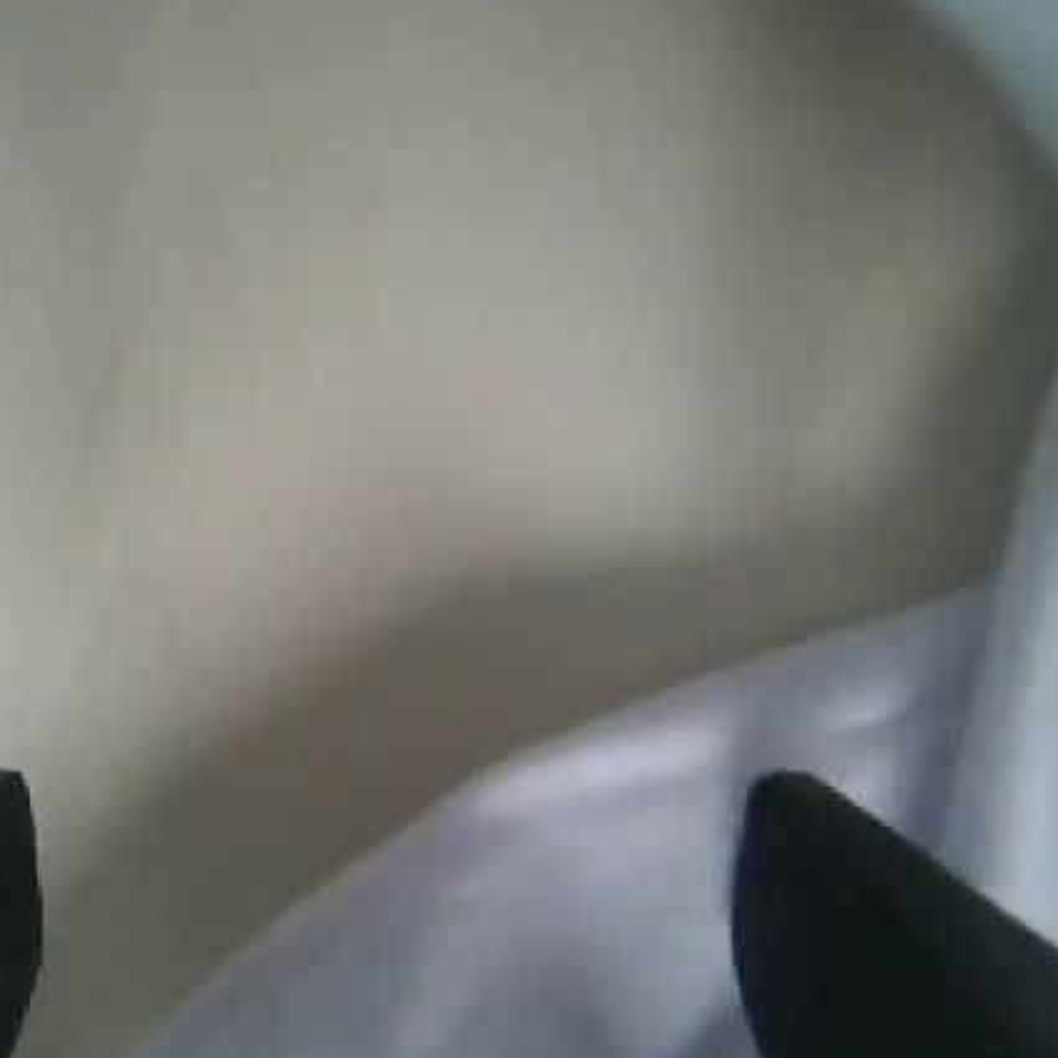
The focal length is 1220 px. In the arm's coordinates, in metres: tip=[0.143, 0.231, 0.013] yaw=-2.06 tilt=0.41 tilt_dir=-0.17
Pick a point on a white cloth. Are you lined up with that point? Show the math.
White cloth: at (506, 992)
Spot straight below the gripper: (400, 809)
Error right in the picture ≈ 0.013 m
Error up in the picture ≈ -0.019 m
Picture right, in the arm's axes = (cos(yaw), sin(yaw)) = (cos(-2.06), sin(-2.06)) = (-0.470, -0.883)
Picture up, in the arm's axes = (-sin(yaw), cos(yaw)) = (0.883, -0.470)
Move = error right × picture right + error up × picture up = 0.013 × (-0.470, -0.883) + (-0.019) × (0.883, -0.470) = (-0.023, -0.003) m
Goal = tip + move = (0.143, 0.231) + (-0.023, -0.003) = (0.120, 0.228) m
Length of the move = √((-0.023)² + (-0.003)²) = 0.023 m
Lined up (within 0.02 m)? 0.023 ≥ 0.02, so no
